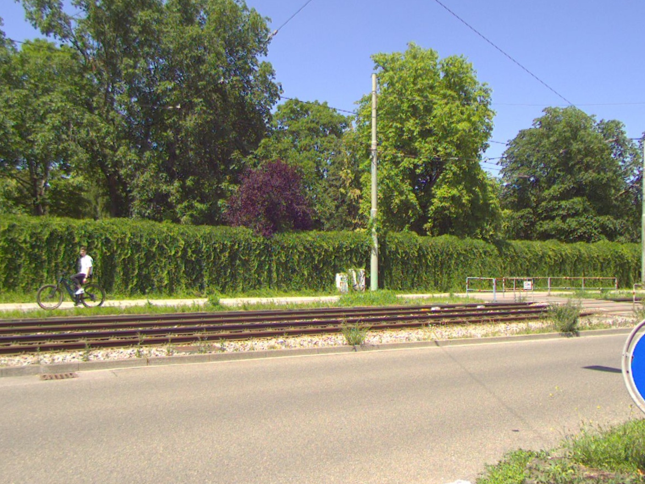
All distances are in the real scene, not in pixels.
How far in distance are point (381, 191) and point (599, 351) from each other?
2409 centimetres

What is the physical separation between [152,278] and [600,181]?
38.1 meters

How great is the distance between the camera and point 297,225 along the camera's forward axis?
26204mm

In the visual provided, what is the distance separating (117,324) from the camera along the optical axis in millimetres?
12690

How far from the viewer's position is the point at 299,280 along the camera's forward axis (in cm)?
2475

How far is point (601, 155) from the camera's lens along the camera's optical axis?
142 ft

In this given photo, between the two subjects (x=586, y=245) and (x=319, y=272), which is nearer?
(x=319, y=272)

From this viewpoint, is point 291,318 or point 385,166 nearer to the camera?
point 291,318

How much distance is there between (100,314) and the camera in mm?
13911

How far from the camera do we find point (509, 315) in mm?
16440

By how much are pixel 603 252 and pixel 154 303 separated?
113 feet

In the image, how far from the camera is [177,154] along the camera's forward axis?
29646 mm

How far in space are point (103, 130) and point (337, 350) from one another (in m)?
20.3

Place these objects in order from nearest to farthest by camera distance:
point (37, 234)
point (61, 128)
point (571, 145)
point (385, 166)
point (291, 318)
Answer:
point (291, 318) → point (37, 234) → point (61, 128) → point (385, 166) → point (571, 145)

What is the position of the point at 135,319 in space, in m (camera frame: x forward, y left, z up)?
(13.06, 4.64, -1.83)

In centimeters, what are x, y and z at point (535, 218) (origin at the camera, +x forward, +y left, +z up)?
(4671, -1766, 184)

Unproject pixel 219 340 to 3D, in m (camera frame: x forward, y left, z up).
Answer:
(10.02, 1.95, -1.78)

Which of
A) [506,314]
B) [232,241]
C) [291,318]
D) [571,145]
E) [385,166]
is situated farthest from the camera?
[571,145]

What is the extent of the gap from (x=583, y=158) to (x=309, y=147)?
22031 mm

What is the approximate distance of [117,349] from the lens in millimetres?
8550

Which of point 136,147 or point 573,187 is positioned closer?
point 136,147

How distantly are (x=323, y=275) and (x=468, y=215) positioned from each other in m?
16.2

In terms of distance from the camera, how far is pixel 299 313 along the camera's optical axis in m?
15.9
